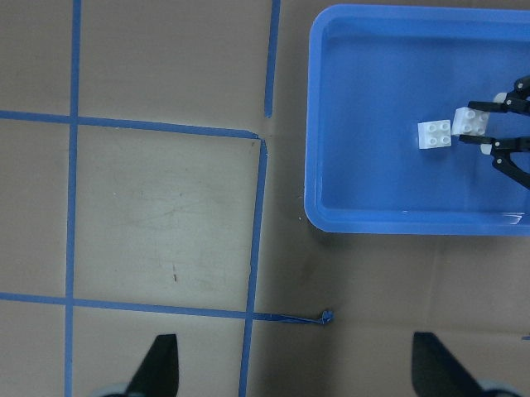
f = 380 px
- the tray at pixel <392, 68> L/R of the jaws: right
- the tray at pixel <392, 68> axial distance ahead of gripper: 33.6 cm
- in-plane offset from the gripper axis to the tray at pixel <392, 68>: right by 14.0 cm, then up by 18.3 cm
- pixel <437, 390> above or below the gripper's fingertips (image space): below
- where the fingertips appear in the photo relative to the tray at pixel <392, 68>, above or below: below
